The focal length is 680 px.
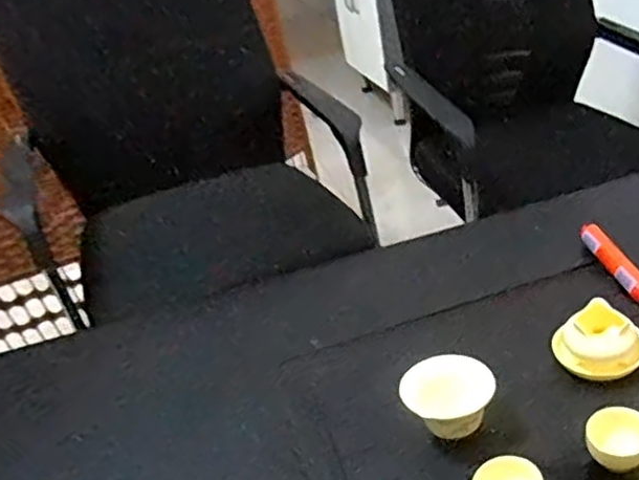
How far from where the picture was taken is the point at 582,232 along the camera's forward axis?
0.89 metres

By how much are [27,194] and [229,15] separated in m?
0.58

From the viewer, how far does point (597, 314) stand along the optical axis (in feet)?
2.25

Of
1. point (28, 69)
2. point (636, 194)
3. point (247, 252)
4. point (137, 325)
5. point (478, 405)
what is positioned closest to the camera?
point (478, 405)

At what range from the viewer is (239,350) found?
0.90m

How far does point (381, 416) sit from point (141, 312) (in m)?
0.50

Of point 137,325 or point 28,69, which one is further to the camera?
point 28,69

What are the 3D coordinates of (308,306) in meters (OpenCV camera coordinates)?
(-0.008, 0.093, 0.940)

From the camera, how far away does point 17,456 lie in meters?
0.82

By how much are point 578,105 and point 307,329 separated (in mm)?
1054

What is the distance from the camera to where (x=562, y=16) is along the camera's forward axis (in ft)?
5.26

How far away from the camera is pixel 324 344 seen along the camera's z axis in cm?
86.6

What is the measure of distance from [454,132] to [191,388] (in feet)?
2.06

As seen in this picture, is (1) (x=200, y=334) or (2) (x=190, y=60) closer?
(1) (x=200, y=334)

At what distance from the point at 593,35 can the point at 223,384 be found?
1239 millimetres

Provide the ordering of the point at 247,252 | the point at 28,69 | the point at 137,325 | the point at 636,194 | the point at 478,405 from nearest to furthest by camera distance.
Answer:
the point at 478,405 → the point at 636,194 → the point at 137,325 → the point at 247,252 → the point at 28,69

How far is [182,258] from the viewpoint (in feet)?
4.42

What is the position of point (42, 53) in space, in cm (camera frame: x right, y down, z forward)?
(-51.0, -34.7, 159.1)

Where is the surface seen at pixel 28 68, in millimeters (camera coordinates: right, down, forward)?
(-533, -316, 1583)

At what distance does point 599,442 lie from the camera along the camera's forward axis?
55.0 cm

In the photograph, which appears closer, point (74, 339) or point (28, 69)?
point (74, 339)

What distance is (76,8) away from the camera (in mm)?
1605

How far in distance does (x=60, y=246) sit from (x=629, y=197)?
4.072ft
